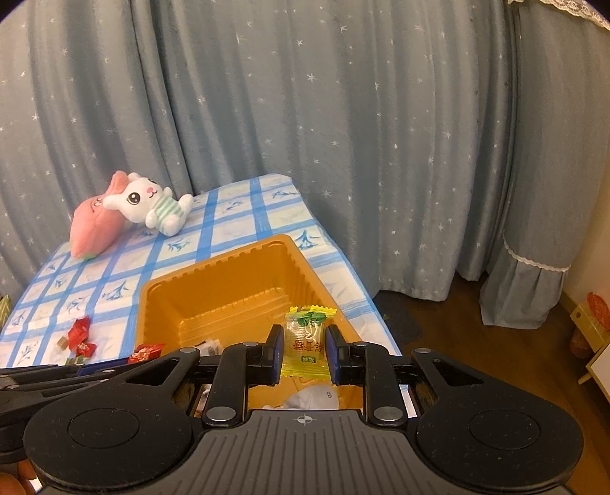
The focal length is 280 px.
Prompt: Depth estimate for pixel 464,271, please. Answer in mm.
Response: about 1265 mm

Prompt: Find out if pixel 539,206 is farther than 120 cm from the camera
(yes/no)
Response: no

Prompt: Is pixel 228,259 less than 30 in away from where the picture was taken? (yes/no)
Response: yes

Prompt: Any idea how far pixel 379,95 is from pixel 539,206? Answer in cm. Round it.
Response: about 67 cm

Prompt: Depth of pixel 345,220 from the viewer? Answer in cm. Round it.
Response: about 94 cm

